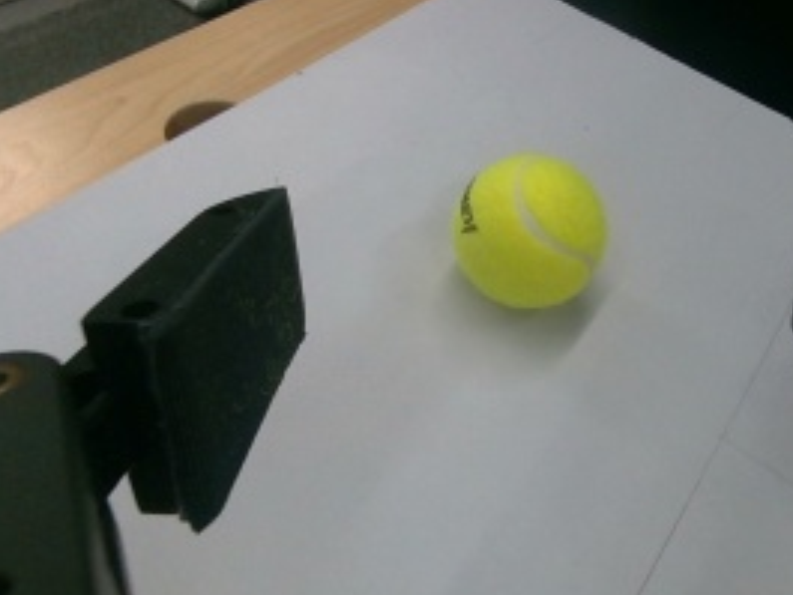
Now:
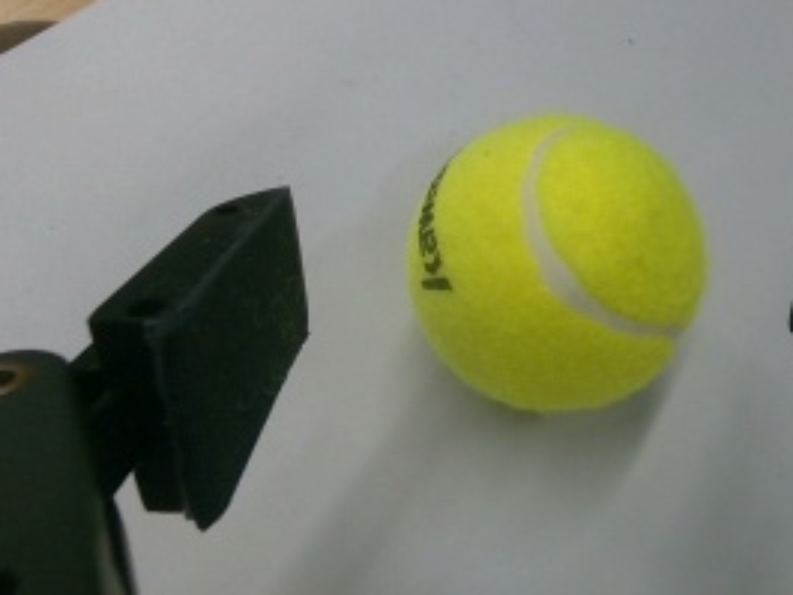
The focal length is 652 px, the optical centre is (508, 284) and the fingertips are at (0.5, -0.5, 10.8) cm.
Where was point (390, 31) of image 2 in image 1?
[437, 115]
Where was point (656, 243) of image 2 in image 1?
[576, 210]
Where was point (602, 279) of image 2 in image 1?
[549, 223]
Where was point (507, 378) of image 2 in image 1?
[503, 275]
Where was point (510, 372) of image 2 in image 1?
[505, 272]
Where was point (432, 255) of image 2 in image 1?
[468, 215]
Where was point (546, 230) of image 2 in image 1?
[523, 199]
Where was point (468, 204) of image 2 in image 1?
[486, 189]
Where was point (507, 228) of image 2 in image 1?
[504, 198]
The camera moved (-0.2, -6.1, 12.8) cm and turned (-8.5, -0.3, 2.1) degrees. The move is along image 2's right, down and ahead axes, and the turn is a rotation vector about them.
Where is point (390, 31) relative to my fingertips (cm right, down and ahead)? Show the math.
Same point in image 1: (437, 115)
Lens distortion: small
Corrected for the turn = (437, 115) rotated by (8.5, 0.3, -2.1) degrees = (429, 10)
Disparity in x = 429 - 390 = 39 px
Pixels from centre = 429 - 508 = -79 px
Depth = (focal length * move right - pixels from centre * move ahead) / disparity = (652 * (-0.2) - (-79) * 12.8) / 39 = (-130.4 - (-1011.2)) / 39 = 880.8 / 39 = 22.6 cm
Right of the camera = (x - centre x) * depth / focal length = (390 - 508) * 22.6 / 652 = -4.1 cm
Down from the camera = (y - centre y) * depth / focal length = (31 - 284) * 22.6 / 652 = -8.8 cm
Offset = (right, down, depth) - fingertips = (-4.1, -8.8, 22.6) - (0.5, -0.5, 10.8) = (-4.6, -8.3, 11.8) cm
Would the fingertips close on that exact spot? no
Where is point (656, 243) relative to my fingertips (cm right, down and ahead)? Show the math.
Same point in image 1: (576, 210)
Lens distortion: small
Corrected for the turn = (576, 210) rotated by (8.5, 0.3, -2.1) degrees = (577, 107)
Disparity in y = 107 - 243 = -136 px
Pixels from centre = 107 - 284 = -177 px
Depth = (focal length * move down - pixels from centre * move ahead) / disparity = (652 * (-6.1) - (-177) * 12.8) / (-136) = (-3977.2 - (-2265.6)) / (-136) = -1711.6 / (-136) = 12.6 cm
Right of the camera = (x - centre x) * depth / focal length = (656 - 508) * 12.6 / 652 = 2.9 cm
Down from the camera = (y - centre y) * depth / focal length = (243 - 284) * 12.6 / 652 = -0.8 cm
Offset = (right, down, depth) - fingertips = (2.9, -0.8, 12.6) - (0.5, -0.5, 10.8) = (2.4, -0.3, 1.8) cm
Would the fingertips close on that exact spot? no
